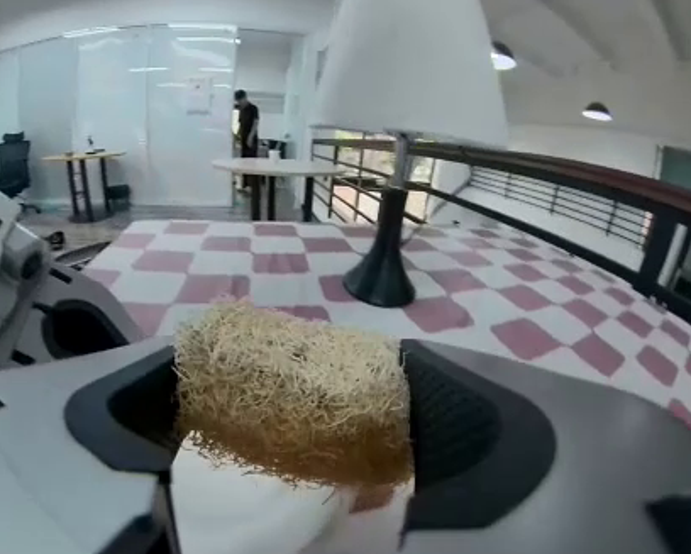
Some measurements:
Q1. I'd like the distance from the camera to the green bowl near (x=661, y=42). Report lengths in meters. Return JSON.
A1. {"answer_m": null}

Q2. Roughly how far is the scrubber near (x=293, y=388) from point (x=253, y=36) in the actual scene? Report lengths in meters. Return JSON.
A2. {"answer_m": 3.97}

